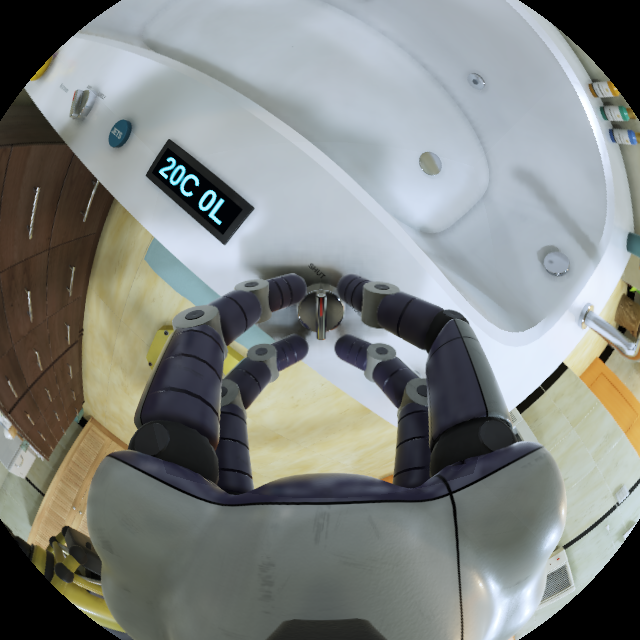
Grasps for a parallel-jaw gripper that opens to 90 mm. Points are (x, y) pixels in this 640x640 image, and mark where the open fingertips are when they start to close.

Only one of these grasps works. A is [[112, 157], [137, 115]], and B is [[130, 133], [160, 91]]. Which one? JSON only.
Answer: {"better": "A", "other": "finger_hits_object"}

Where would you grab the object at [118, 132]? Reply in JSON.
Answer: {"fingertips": [[112, 156], [131, 111]]}

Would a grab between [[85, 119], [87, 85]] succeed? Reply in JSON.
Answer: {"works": true}

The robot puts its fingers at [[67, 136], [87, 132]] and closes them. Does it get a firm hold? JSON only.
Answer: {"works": false, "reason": "misses"}

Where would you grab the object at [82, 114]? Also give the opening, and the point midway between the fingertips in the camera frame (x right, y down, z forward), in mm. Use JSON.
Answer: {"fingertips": [[79, 128], [93, 81]], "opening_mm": 75, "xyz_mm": [-304, -281, 70]}

